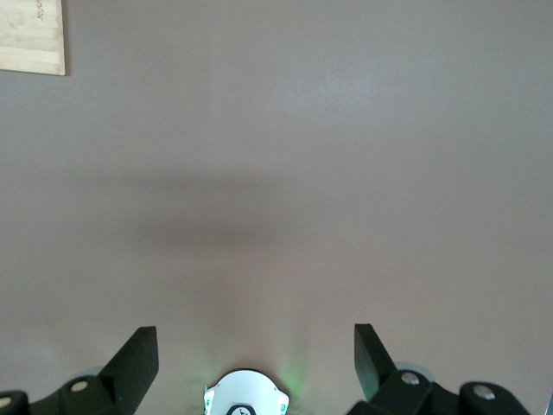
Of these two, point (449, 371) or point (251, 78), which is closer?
point (251, 78)

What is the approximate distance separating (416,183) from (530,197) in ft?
0.724

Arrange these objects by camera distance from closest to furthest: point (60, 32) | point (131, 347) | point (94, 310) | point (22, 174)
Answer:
point (131, 347), point (60, 32), point (22, 174), point (94, 310)

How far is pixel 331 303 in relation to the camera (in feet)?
2.272

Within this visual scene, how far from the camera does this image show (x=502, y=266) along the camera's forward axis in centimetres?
66.4

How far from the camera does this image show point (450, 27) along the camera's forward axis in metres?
0.564

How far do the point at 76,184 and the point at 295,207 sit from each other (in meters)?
0.429

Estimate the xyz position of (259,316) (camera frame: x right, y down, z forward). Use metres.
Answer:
(-0.040, 0.228, 0.704)

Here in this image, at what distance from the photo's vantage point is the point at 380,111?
600 millimetres

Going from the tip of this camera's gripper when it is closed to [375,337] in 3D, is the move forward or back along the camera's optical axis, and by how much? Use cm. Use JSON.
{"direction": "back", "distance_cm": 3.1}

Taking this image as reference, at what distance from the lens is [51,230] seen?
2.194ft

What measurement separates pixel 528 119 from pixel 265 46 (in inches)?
19.22

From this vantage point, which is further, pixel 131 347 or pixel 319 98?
pixel 319 98

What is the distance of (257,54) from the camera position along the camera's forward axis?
1.907ft

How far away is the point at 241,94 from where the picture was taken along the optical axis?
1.964 ft

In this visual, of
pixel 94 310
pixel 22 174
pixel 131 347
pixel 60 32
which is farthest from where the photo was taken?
pixel 94 310

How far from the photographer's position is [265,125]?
610 millimetres

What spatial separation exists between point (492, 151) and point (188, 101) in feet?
1.853

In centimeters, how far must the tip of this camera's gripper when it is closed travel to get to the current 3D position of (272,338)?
59.4

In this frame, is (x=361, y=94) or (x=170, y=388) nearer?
(x=361, y=94)

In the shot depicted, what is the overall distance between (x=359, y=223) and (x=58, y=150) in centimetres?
59.2

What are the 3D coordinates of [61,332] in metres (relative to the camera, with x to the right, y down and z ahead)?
(-0.475, 0.271, 0.725)

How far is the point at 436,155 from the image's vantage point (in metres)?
0.615

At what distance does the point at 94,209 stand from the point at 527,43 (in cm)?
84.3

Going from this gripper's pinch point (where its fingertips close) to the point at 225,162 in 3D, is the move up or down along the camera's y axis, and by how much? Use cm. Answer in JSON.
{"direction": "up", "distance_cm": 14.6}

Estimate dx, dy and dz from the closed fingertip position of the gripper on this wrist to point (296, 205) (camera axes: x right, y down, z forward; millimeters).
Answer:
(46, -67, 481)

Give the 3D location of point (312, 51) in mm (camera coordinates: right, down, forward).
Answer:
(58, -273, 578)
